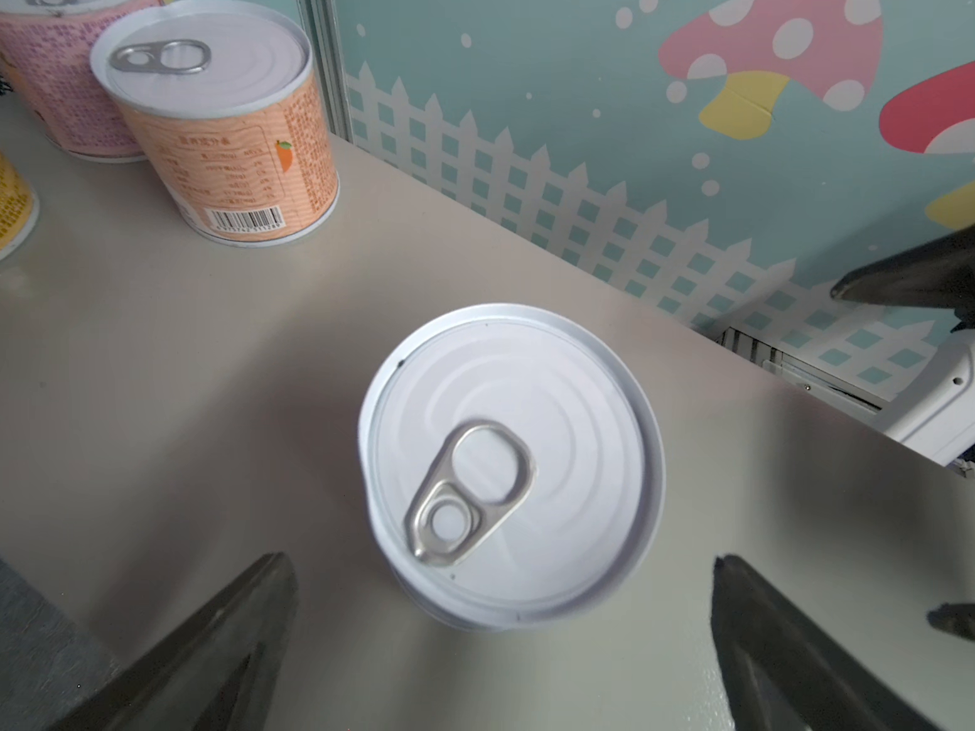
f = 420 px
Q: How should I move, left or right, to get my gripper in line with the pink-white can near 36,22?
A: Left.
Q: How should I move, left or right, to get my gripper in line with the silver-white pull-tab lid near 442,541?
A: Left.
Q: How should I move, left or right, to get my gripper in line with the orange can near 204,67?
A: Left.
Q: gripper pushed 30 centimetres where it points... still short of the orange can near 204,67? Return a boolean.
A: False
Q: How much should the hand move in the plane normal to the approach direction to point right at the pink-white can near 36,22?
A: Left 6.9 inches and up 4.6 inches.
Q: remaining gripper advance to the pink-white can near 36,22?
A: About 5.3 inches.
